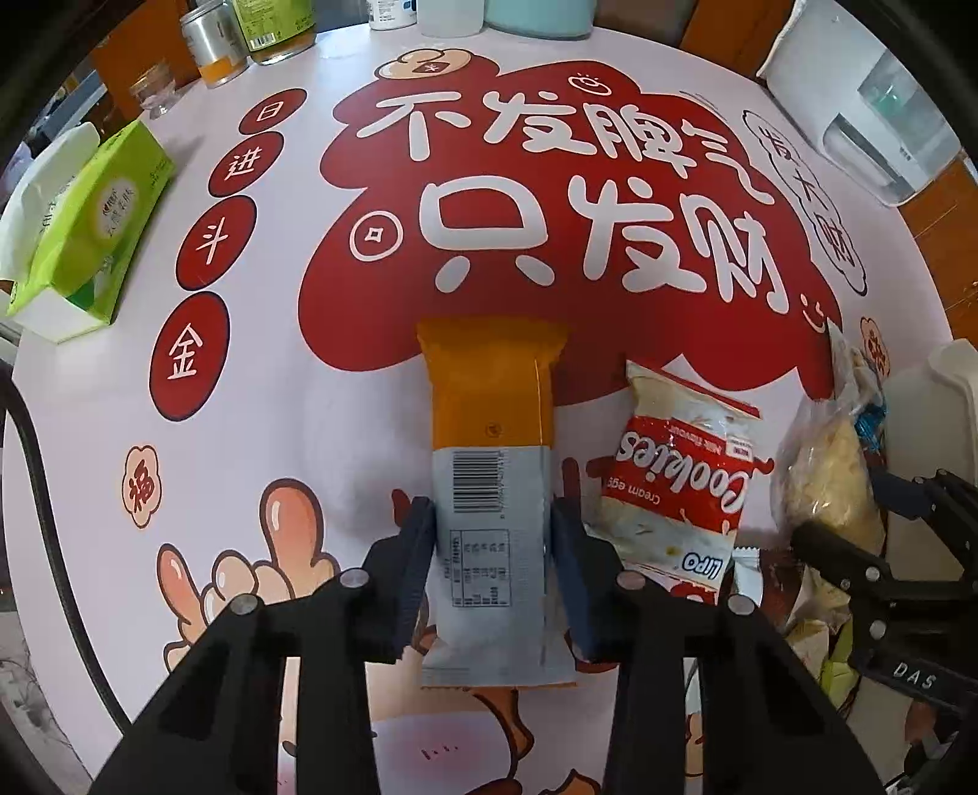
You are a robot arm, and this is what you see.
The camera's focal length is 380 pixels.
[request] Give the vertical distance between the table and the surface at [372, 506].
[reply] 0.0 cm
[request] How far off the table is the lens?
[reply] 13.3 cm
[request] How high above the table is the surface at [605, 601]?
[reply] 5.4 cm
